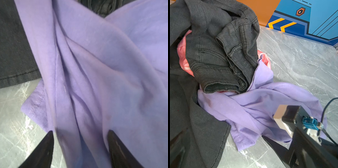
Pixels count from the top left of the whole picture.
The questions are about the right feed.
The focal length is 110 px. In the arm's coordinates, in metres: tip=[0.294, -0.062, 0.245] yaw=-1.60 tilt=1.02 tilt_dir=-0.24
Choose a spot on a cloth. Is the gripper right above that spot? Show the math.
Cloth: pixel (252, 105)
Where the gripper would land: (215, 137)
Offset right in the image ≈ 0.076 m
Offset up in the image ≈ 0.065 m
Image right, in the arm's axes = (cos(yaw), sin(yaw)) = (cos(-1.60), sin(-1.60)) = (-0.029, -1.000)
Image up, in the arm's axes = (-sin(yaw), cos(yaw)) = (1.000, -0.029)
Move = offset right × image right + offset up × image up = 0.076 × (-0.029, -1.000) + 0.065 × (1.000, -0.029) = (0.063, -0.078) m
New position = tip + move = (0.294, -0.062) + (0.063, -0.078) = (0.357, -0.140) m
Length of the move = √(0.063² + (-0.078)²) = 0.100 m
Lined up (within 0.02 m)? 0.100 ≥ 0.02, so no
